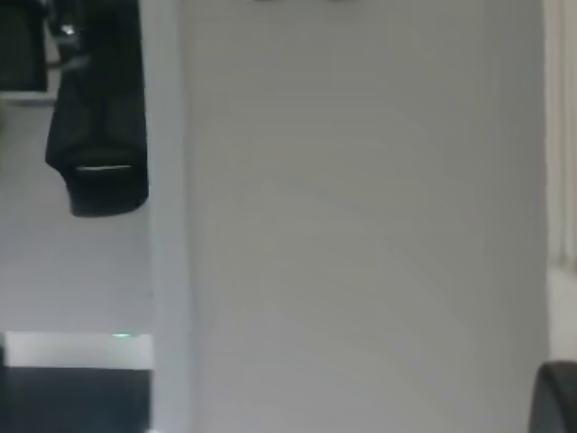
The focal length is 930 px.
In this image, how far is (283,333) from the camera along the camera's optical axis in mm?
1658

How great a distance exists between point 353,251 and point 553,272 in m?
0.352

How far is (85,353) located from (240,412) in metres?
3.372

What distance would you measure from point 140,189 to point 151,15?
6.997 ft

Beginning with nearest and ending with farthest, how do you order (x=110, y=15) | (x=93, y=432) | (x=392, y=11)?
(x=392, y=11)
(x=110, y=15)
(x=93, y=432)

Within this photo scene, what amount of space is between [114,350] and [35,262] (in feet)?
2.030

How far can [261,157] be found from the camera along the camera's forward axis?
1627 mm

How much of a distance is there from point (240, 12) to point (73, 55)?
2.076m

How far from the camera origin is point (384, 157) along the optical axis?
5.220 ft

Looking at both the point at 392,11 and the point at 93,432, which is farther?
the point at 93,432

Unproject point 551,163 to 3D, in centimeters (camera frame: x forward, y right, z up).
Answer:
(137.8, 38.9, 7.9)

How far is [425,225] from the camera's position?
1592mm

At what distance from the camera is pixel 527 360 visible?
1.590m

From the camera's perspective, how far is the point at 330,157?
160.7 cm

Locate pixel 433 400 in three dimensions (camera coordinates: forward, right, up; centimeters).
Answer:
(162.6, 25.3, -32.2)

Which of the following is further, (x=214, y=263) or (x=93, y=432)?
(x=93, y=432)

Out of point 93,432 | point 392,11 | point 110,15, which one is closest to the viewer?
point 392,11

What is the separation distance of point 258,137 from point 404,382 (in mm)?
500

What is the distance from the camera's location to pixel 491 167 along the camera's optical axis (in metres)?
1.562

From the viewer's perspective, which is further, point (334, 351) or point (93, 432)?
point (93, 432)

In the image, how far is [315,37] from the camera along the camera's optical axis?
1.586 m

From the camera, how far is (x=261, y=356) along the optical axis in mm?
1669

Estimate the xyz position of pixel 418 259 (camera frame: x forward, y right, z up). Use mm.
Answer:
(1602, 224, -74)
